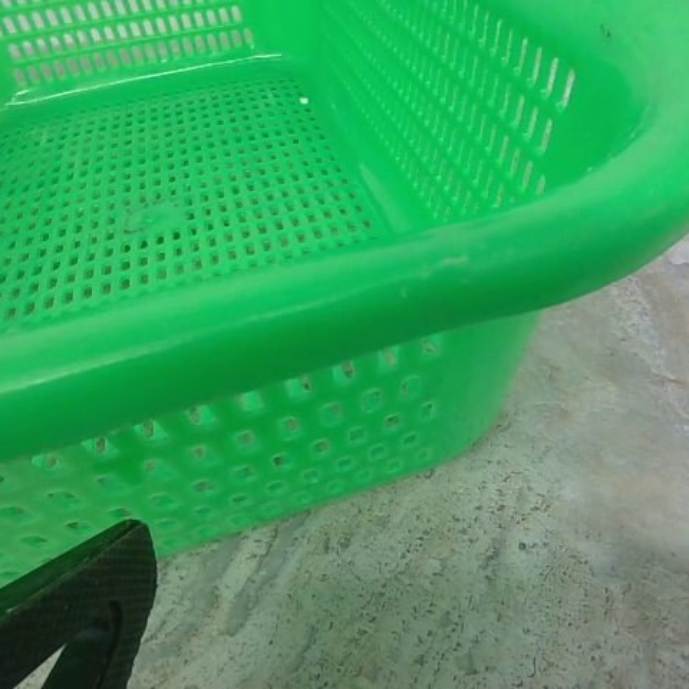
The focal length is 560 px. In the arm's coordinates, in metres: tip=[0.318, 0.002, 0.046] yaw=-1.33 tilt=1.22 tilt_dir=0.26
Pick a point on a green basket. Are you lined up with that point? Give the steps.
Green basket: at (261, 236)
Where the gripper would land if lowered vertically: (425, 550)
Error right in the picture ≈ -0.065 m
Error up in the picture ≈ 0.144 m
Picture right, in the arm's axes = (cos(yaw), sin(yaw)) = (cos(-1.33), sin(-1.33)) = (0.238, -0.971)
Picture up, in the arm's axes = (-sin(yaw), cos(yaw)) = (0.971, 0.238)
Move = error right × picture right + error up × picture up = -0.065 × (0.238, -0.971) + 0.144 × (0.971, 0.238) = (0.124, 0.097) m
Target = tip + move = (0.318, 0.002) + (0.124, 0.097) = (0.442, 0.099) m
Length of the move = √(0.124² + 0.097²) = 0.157 m
Lined up (within 0.02 m)? 0.157 ≥ 0.02, so no
